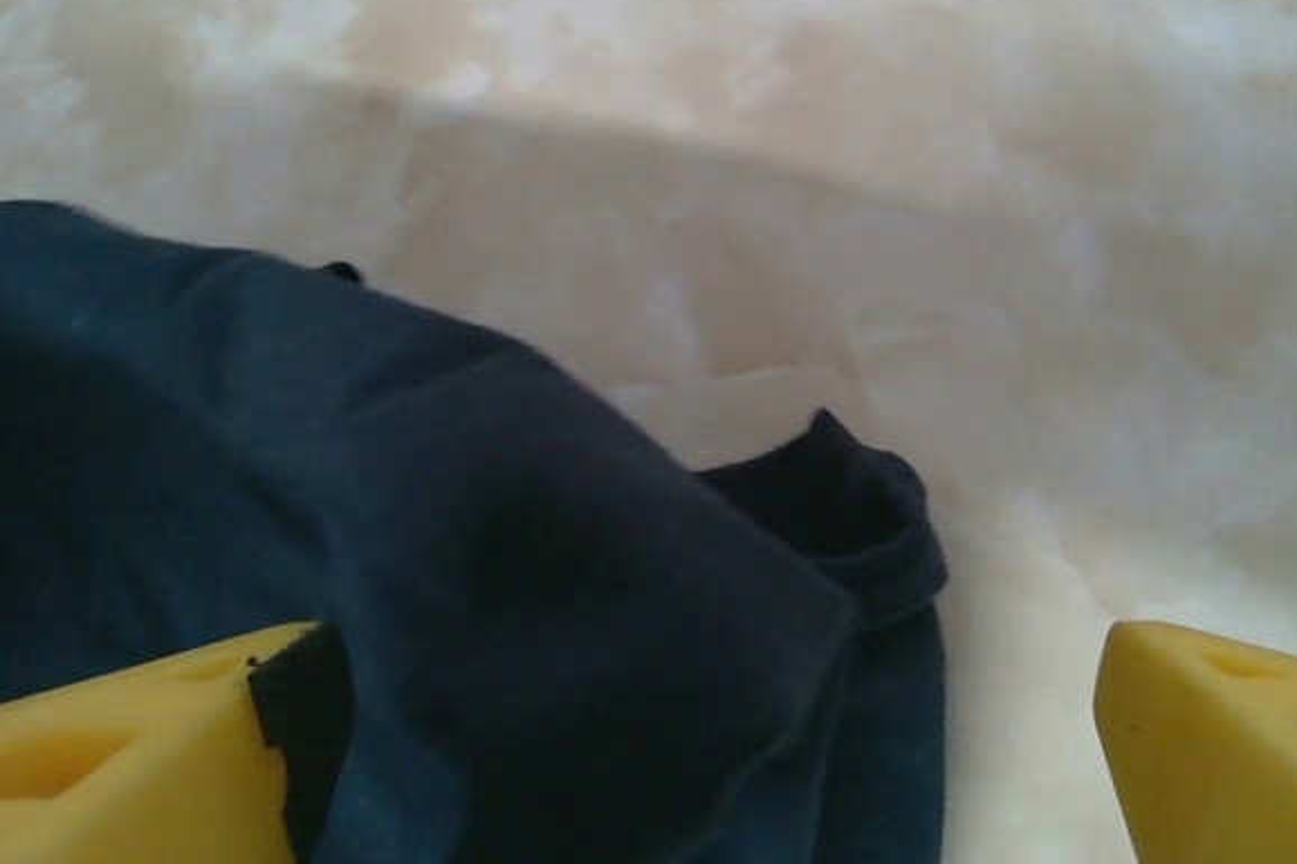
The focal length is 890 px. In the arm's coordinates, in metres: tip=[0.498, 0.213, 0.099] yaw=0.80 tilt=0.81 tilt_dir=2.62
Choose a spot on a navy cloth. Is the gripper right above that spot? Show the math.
Navy cloth: pixel (741, 708)
Where the gripper would land: (776, 659)
Offset right in the picture ≈ -0.005 m
Offset up in the picture ≈ -0.006 m
Picture right, in the arm's axes = (cos(yaw), sin(yaw)) = (cos(0.80), sin(0.80)) = (0.697, 0.717)
Picture up, in the arm's axes = (-sin(yaw), cos(yaw)) = (-0.717, 0.697)
Move = offset right × picture right + offset up × picture up = -0.005 × (0.697, 0.717) + (-0.006) × (-0.717, 0.697) = (0.001, -0.008) m
New position = tip + move = (0.498, 0.213) + (0.001, -0.008) = (0.499, 0.205) m
Length of the move = √(0.001² + (-0.008)²) = 0.008 m
Lined up (within 0.02 m)? 0.008 < 0.02, so yes
